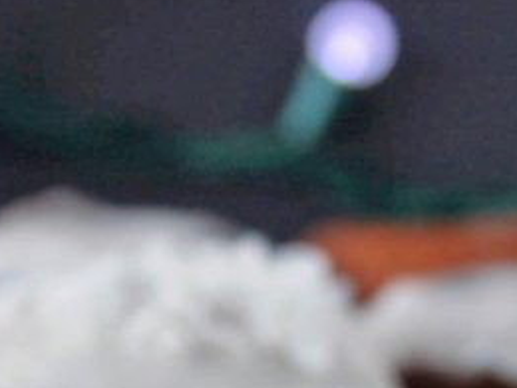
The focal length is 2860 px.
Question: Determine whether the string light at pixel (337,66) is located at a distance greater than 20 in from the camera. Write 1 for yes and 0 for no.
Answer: 1

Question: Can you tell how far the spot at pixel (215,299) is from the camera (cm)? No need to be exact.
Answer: 42 cm.

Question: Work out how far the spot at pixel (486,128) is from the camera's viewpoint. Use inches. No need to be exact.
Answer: 28 in.

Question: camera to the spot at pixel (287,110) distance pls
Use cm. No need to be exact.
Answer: 72 cm.

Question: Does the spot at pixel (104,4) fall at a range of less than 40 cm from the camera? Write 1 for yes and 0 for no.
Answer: 0

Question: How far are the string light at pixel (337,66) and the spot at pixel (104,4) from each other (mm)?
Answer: 60 mm.

